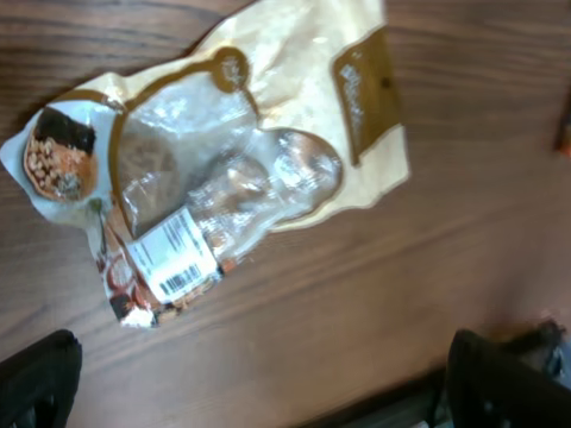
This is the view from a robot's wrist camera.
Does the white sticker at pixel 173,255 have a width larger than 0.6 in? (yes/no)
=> Yes
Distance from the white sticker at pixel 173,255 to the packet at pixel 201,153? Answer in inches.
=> Approximately 2.2 in
